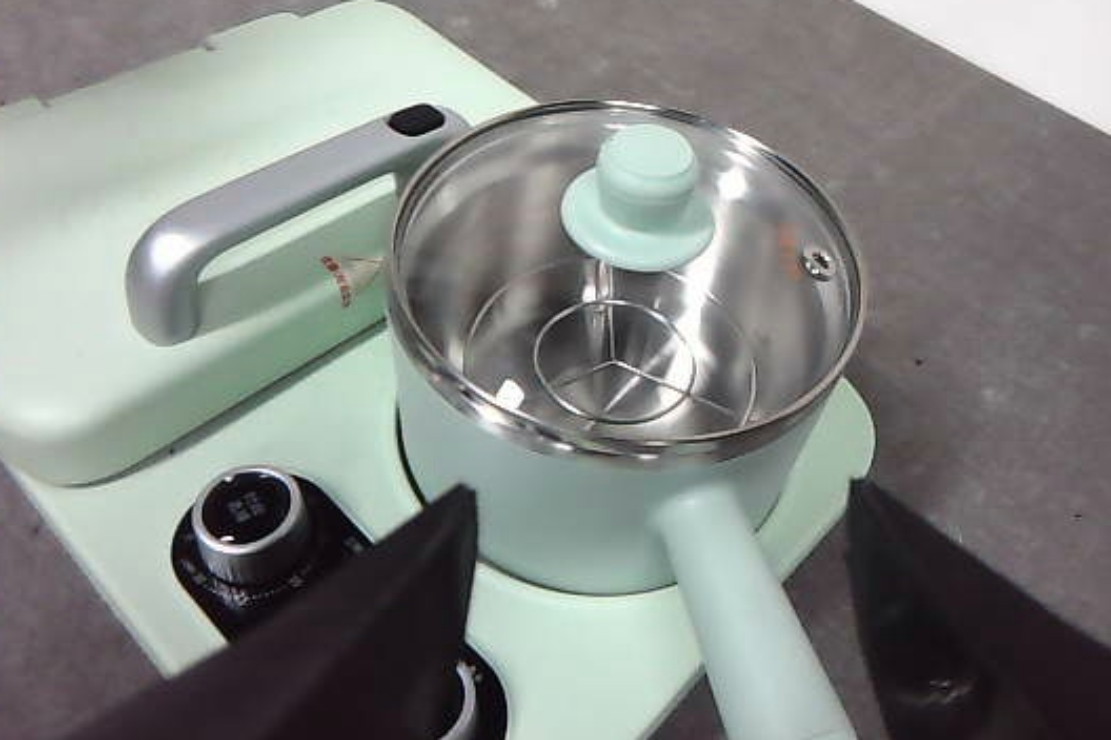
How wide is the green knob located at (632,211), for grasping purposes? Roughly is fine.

My estimate is 4 centimetres.

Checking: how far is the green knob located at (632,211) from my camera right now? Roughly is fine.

That's 28 centimetres.

